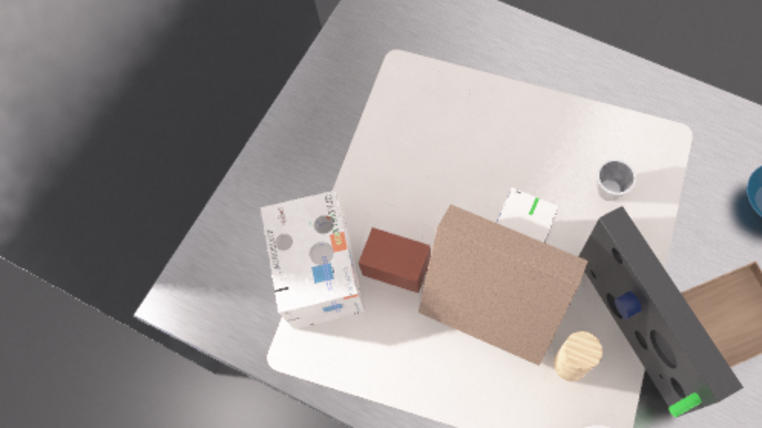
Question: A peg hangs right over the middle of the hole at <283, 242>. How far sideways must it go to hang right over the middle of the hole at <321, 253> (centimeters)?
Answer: Approx. 4.4 cm.

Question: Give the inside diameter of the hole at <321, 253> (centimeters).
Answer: Approx. 2.7 cm.

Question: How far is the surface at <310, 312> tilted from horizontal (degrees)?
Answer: Approx. 89°.

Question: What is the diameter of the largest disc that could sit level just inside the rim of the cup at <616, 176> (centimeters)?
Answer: Approx. 4.1 cm.

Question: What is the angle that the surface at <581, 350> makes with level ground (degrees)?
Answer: Approx. 0°.

